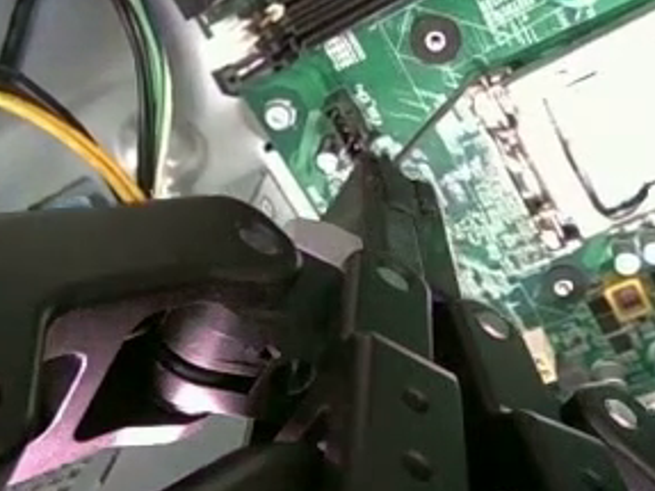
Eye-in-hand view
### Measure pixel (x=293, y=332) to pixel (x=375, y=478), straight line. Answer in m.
roughly 0.037 m

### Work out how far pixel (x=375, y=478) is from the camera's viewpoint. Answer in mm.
roughly 79 mm

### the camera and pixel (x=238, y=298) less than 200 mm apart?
yes

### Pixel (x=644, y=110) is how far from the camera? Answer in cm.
roughly 21.2 cm

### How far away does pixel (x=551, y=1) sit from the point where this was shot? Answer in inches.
roughly 8.2 in

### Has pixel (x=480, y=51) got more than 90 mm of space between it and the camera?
yes

